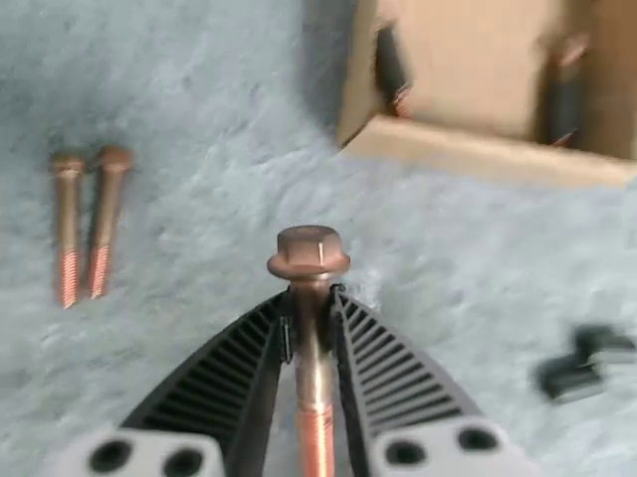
distance from the bolt near <309, 298> to the spot at pixel <245, 103> is roughly sixteen centimetres
The depth of the spot at pixel <245, 103> is twenty-four centimetres.
The bolt near <309, 298> has a depth from the camera of eleven centimetres.
The spot at pixel <331, 222> appears at a camera distance of twenty-five centimetres.
In camera coordinates, the spot at pixel <372, 276> has a depth of twenty-six centimetres.
